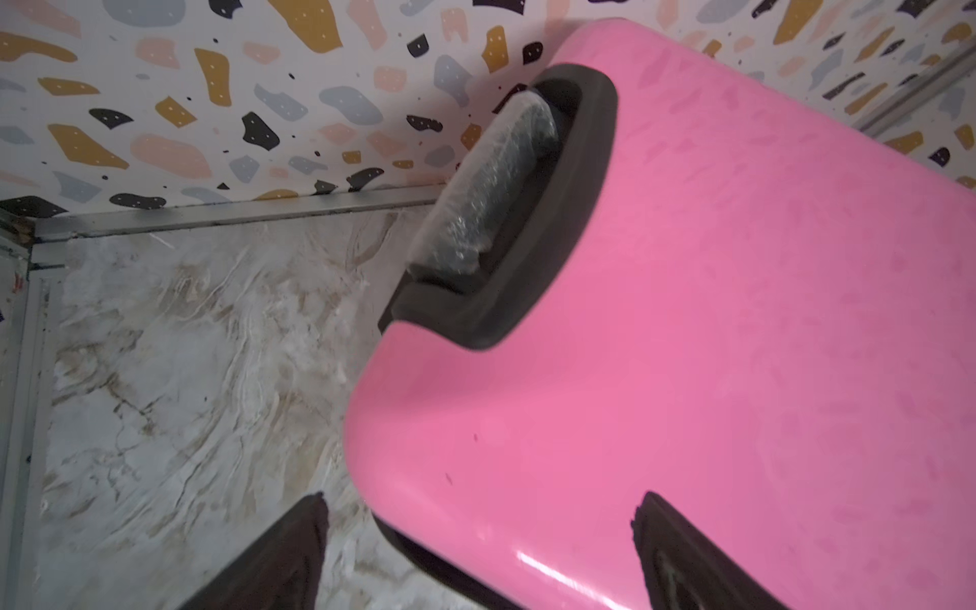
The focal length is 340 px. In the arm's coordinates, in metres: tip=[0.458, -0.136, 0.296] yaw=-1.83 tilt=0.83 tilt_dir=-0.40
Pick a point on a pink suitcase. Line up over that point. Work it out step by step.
Pink suitcase: at (699, 348)
Spot straight below the gripper: (461, 485)
Error right in the picture ~ 0.120 m
Error up in the picture ~ 0.059 m
Picture right, in the arm's axes = (cos(yaw), sin(yaw)) = (cos(-1.83), sin(-1.83)) = (-0.256, -0.967)
Picture up, in the arm's axes = (-sin(yaw), cos(yaw)) = (0.967, -0.256)
Move = error right * picture right + error up * picture up = 0.120 * (-0.256, -0.967) + 0.059 * (0.967, -0.256) = (0.026, -0.131) m
Target = tip + move = (0.458, -0.136) + (0.026, -0.131) = (0.484, -0.267) m
Distance to move = sqrt(0.026**2 + (-0.131)**2) = 0.134 m
Lined up to begin with (within 0.02 m)? 0.134 >= 0.02, so no
